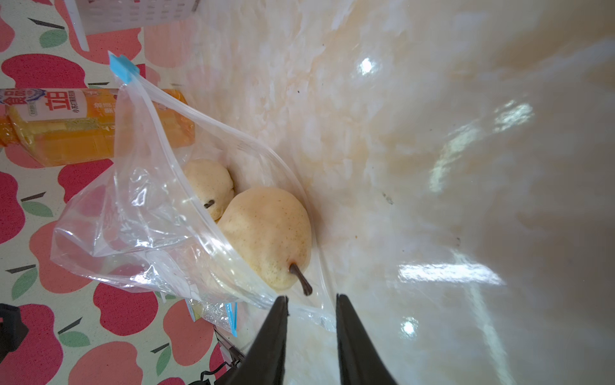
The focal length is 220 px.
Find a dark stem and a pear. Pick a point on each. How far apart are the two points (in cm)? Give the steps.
Dark stem: pixel (293, 269), depth ≈ 12.4 cm
Pear: pixel (263, 223), depth ≈ 13.3 cm
Difference across the image ≈ 3.0 cm
Depth difference = 13.3 − 12.4 = 0.9 cm
Distance = √(difference across the image² + depth difference²) = √(3.0² + 0.9²) = 3.1 cm
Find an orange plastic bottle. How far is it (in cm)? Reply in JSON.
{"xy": [61, 123], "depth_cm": 26.2}
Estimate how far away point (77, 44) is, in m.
0.496
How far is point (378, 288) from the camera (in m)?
0.139
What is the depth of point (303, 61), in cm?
14.2
